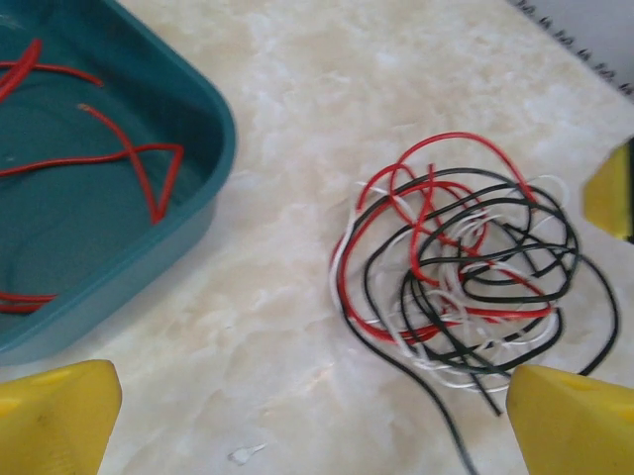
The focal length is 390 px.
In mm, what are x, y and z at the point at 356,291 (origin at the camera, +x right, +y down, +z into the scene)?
(26, 29, 223)

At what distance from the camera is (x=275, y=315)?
0.208m

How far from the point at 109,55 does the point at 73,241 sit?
10.8 centimetres

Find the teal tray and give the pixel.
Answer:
(214, 168)

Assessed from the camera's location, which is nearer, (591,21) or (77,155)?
(77,155)

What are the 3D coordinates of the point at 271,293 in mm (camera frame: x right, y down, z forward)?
(-21, 29, 213)

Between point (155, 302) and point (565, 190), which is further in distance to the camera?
point (565, 190)

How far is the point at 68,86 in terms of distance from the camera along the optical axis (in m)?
0.240

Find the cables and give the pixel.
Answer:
[461, 268]

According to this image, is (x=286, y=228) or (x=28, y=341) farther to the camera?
(x=286, y=228)

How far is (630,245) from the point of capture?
281 mm

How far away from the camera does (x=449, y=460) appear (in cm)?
19.3

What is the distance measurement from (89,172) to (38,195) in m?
0.028

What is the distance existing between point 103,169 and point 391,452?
0.216 m

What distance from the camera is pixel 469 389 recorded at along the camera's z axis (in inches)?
8.29

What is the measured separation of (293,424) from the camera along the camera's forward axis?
187mm

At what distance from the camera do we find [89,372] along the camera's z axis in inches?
3.30

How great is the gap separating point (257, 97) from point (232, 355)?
0.578 feet

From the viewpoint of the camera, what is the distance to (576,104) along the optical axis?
1.124 ft
